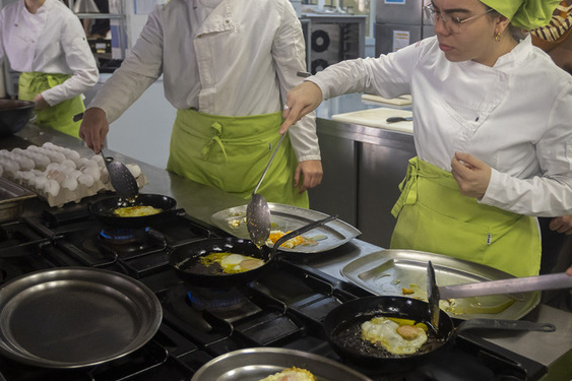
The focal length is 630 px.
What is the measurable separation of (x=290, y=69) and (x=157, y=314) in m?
1.48

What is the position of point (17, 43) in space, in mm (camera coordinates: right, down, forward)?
(-1504, -836, 3658)

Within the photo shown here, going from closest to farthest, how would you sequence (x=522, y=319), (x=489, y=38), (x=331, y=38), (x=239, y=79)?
(x=522, y=319) → (x=489, y=38) → (x=239, y=79) → (x=331, y=38)

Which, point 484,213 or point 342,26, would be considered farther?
point 342,26

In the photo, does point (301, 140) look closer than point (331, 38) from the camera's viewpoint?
Yes

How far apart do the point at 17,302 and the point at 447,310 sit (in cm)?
83

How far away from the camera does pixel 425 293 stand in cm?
133

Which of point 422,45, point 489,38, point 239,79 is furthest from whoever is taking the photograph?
point 239,79

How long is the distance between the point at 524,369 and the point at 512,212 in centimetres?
74

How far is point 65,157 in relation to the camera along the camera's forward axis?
210 centimetres

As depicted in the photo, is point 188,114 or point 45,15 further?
point 45,15

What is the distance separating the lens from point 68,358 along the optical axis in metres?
1.07

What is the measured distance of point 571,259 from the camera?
8.93ft

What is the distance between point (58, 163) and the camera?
6.74ft

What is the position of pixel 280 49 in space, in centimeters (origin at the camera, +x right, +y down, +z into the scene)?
(-2, -55, 240)

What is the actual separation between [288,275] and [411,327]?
364 mm

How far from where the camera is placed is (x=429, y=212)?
1712 millimetres

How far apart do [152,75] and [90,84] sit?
1.15 meters

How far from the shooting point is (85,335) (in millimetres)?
1144

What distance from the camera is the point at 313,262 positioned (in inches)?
57.2

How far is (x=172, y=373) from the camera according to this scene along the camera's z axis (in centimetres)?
103

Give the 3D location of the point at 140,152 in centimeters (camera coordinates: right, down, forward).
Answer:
(-122, -32, 545)

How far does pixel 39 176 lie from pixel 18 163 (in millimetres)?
171
